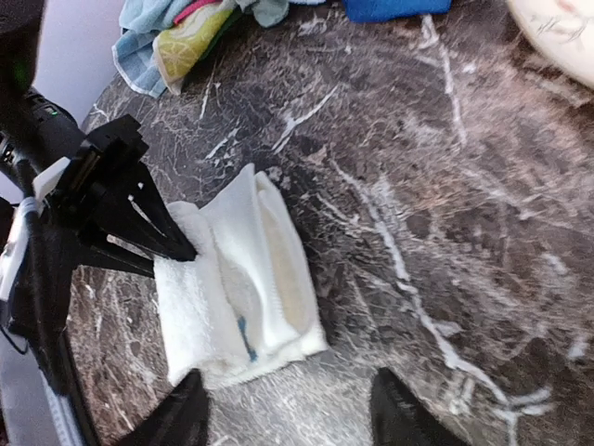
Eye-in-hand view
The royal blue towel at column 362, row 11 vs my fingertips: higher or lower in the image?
Higher.
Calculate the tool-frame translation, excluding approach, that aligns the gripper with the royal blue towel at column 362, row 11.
Right by 6.0 centimeters, then up by 15.1 centimeters.
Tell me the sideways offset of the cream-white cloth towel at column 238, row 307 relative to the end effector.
Left by 3.0 centimeters.
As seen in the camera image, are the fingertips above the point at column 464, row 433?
Yes.
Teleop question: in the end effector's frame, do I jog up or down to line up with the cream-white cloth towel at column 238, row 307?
Down.
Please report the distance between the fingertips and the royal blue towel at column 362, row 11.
26.6 centimeters.
